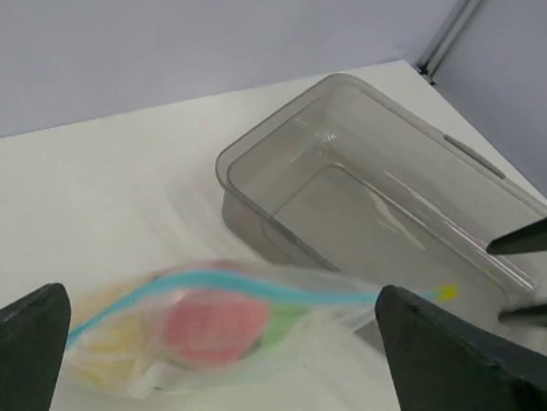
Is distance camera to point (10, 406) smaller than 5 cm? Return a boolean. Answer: False
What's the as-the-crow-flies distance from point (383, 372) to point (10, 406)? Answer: My estimate is 50.2 cm.
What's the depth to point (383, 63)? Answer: Approximately 95.9 cm.
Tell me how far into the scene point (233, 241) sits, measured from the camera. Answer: 60.1 cm or so.
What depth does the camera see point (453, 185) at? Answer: It's 71.7 cm away.
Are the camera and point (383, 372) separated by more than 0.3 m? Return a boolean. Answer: True
